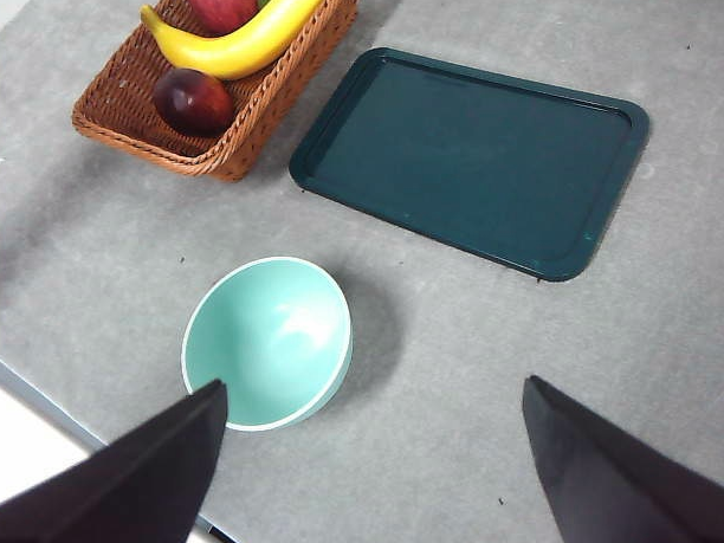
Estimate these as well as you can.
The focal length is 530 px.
Input: Pixel (109, 415) or pixel (392, 409), which one's closer?
Output: pixel (392, 409)
Input: Pixel (172, 64) or the bowl at (267, 343), which one's closer?
Output: the bowl at (267, 343)
Input: Pixel (567, 337) or pixel (77, 161), which one's closer?
Output: pixel (567, 337)
